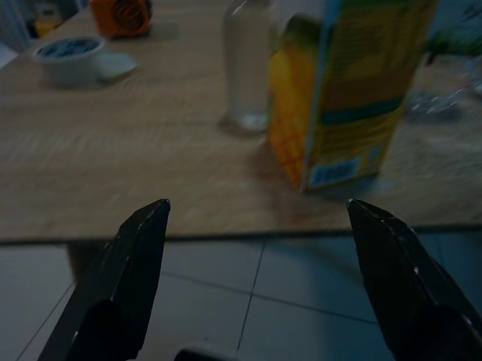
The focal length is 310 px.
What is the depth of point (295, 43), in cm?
16.4
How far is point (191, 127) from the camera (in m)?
0.290
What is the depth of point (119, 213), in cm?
21.6
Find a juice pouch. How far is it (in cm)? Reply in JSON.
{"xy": [343, 60], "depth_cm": 14.7}
